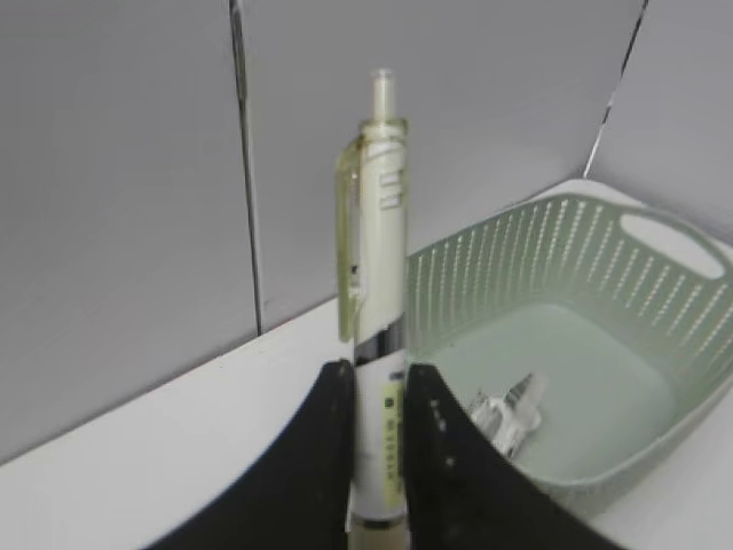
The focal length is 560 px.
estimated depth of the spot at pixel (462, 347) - 0.39 m
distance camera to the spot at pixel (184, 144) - 0.29 m
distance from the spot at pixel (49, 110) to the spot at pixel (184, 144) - 0.06 m
